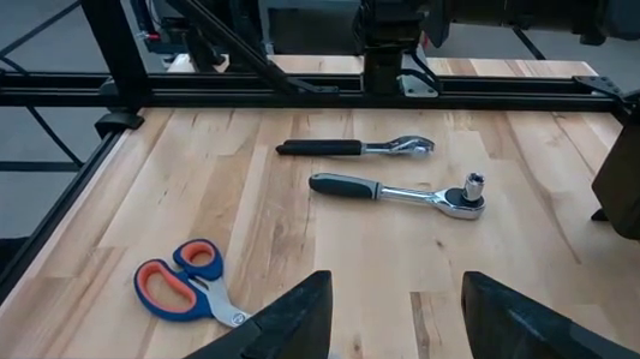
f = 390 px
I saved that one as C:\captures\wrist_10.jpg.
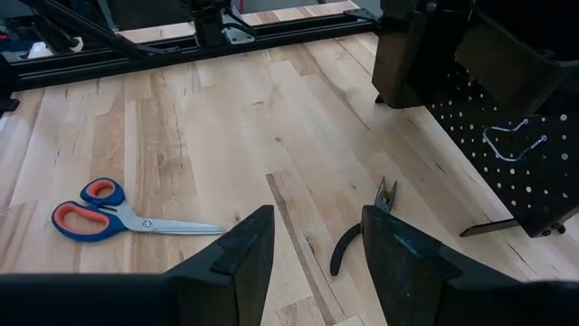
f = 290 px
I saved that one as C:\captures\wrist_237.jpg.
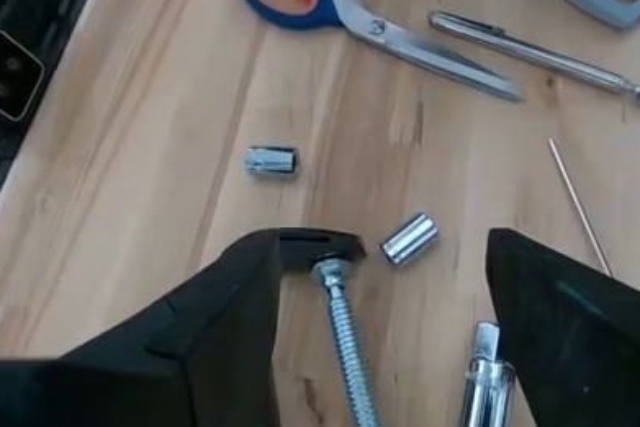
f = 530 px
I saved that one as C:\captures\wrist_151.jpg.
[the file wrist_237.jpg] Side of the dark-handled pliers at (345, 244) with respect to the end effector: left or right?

Right.

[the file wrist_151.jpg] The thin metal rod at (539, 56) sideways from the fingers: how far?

Close to 10.2 cm right.

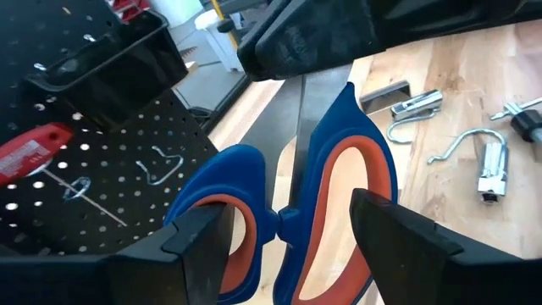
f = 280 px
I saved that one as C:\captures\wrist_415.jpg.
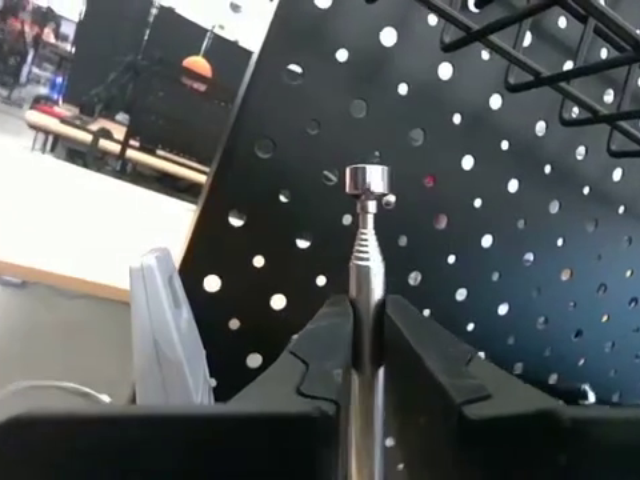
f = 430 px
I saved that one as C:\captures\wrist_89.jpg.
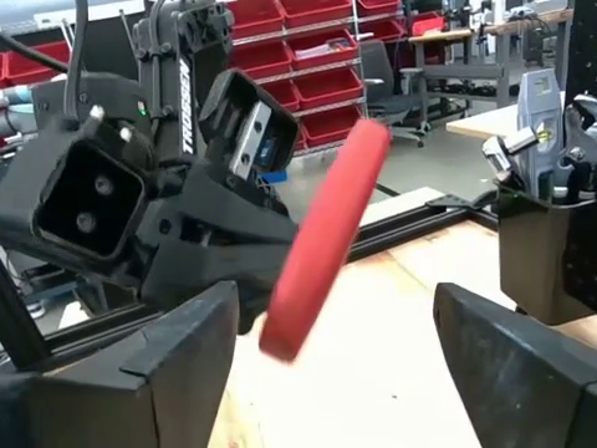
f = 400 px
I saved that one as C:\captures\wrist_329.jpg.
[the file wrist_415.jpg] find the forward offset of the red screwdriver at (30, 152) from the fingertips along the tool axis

About 10.1 cm, forward only.

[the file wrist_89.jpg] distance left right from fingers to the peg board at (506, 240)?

Something like 6.3 cm right.

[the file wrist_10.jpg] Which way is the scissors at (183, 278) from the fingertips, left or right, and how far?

Close to 17.4 cm left.

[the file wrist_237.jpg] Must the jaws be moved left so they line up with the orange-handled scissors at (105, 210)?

Yes.

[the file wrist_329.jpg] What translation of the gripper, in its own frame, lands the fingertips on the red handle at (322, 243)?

About 0.4 cm left, 1.5 cm up and 0.0 cm back.

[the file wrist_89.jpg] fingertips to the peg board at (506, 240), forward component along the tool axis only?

About 8.0 cm.

